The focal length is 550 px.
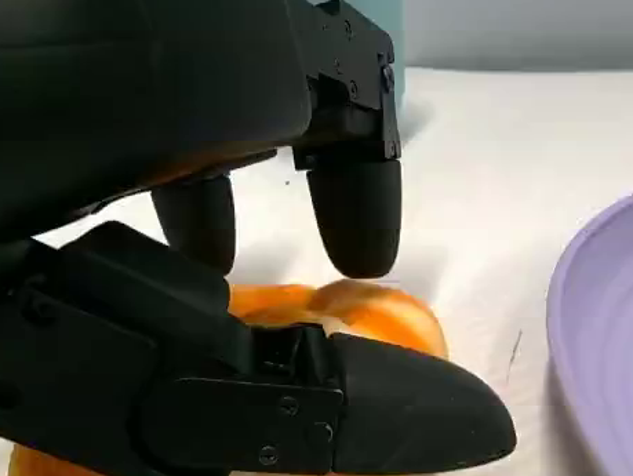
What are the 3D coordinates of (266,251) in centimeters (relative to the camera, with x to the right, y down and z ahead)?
(-2.1, 0.6, 22.9)

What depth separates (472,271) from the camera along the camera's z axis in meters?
0.192

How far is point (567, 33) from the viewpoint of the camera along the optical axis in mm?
383

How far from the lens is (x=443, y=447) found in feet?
0.299

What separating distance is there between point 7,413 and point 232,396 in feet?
0.101

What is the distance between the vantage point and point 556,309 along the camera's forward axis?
0.399ft

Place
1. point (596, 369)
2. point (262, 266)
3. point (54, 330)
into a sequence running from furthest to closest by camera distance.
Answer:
1. point (262, 266)
2. point (596, 369)
3. point (54, 330)

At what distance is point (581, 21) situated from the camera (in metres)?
0.376

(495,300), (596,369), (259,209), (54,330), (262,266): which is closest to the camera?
(54,330)

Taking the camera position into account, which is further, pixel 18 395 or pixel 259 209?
pixel 259 209

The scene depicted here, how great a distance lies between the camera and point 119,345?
7.6 cm

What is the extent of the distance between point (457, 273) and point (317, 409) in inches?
4.81

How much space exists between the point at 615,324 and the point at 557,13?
12.18 inches

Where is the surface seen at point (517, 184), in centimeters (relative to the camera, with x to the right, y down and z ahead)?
(9.0, -2.4, 24.5)

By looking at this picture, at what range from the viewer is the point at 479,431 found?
0.310 ft

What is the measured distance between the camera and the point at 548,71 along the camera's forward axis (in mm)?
400

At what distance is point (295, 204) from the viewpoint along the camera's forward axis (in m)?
0.263

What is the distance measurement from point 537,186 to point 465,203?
3.3 cm

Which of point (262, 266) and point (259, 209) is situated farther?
point (259, 209)

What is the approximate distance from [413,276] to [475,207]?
0.056 m

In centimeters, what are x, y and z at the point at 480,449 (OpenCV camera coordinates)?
(2.9, 3.8, 9.5)

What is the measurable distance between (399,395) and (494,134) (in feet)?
0.794
